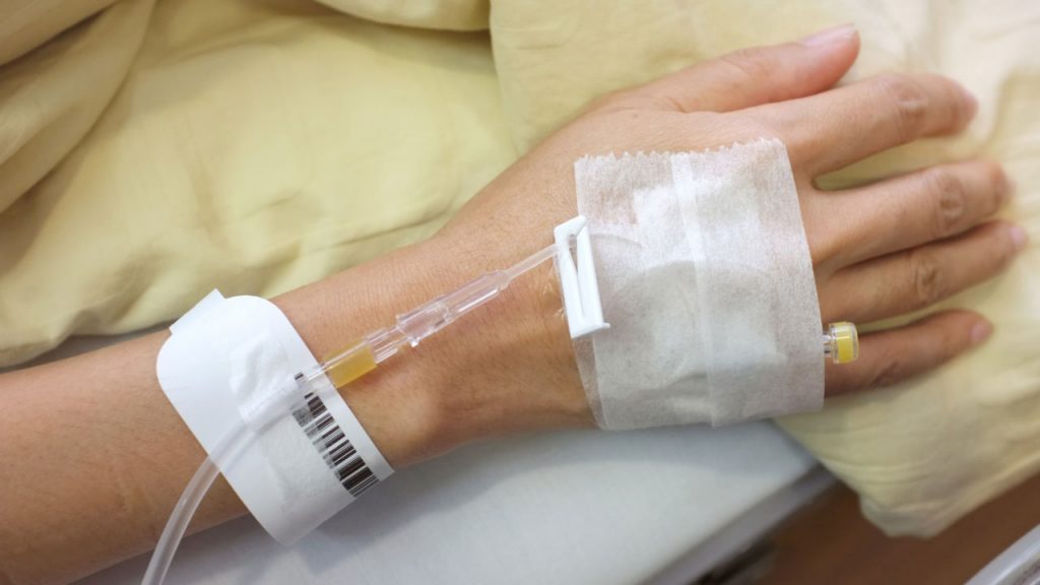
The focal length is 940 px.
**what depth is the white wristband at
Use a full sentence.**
In camera coordinates, the white wristband has a depth of 28.7 cm.

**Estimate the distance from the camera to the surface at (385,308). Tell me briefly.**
The surface at (385,308) is at a depth of 31.1 cm.

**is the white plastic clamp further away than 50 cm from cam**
nope

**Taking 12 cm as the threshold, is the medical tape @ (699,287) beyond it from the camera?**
yep

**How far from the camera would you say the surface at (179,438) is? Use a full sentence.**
In camera coordinates, the surface at (179,438) has a depth of 30.0 cm.

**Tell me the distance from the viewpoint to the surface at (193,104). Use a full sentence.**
The surface at (193,104) lies at roughly 33.9 cm from the camera.

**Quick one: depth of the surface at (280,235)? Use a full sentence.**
The z-distance from the camera to the surface at (280,235) is 33.8 cm.

